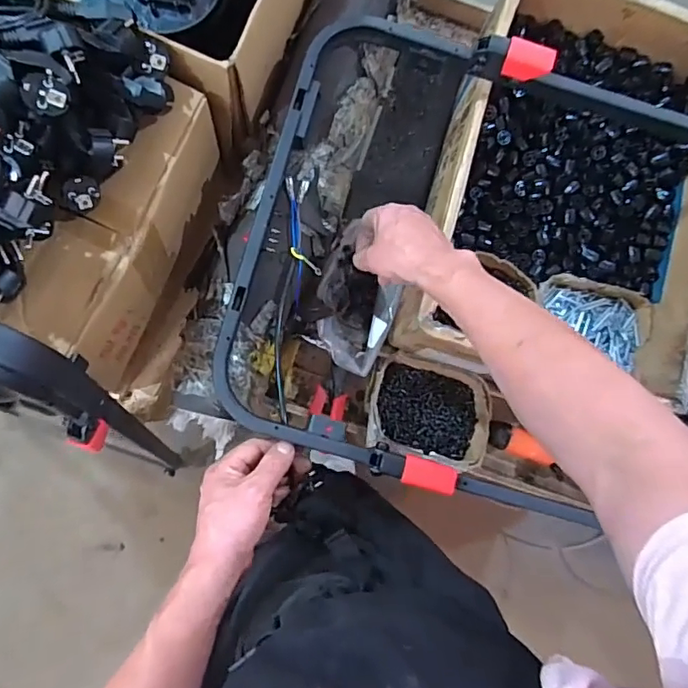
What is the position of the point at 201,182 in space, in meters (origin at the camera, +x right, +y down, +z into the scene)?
(-0.175, -0.197, 0.641)

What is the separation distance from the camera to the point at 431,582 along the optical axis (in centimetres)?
52.6

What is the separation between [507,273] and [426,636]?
0.508m

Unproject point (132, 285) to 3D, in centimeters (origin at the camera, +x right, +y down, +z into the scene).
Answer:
(-22.7, -6.3, 56.7)

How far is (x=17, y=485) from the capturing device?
135.5 cm

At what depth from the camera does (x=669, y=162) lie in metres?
0.786

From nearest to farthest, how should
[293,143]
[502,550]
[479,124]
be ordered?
[293,143]
[479,124]
[502,550]

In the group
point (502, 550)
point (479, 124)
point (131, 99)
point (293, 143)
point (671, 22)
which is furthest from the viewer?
point (502, 550)

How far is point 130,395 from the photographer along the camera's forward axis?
2.494 ft

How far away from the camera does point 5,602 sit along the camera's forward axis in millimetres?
1334

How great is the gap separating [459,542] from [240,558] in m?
1.322

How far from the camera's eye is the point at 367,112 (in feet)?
2.142

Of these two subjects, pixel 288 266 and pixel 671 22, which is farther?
pixel 671 22

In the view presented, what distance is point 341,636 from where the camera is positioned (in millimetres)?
387

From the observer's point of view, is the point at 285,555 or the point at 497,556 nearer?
the point at 285,555

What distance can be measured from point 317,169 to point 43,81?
296 mm

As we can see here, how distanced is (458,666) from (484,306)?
0.908 ft

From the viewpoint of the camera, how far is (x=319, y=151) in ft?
2.046

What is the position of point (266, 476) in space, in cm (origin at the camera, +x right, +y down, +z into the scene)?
(-7.6, 12.7, 52.6)

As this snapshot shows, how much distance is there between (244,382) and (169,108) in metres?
0.294

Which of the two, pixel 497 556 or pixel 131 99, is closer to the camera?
pixel 131 99

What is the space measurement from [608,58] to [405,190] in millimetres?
346

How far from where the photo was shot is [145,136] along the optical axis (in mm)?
538
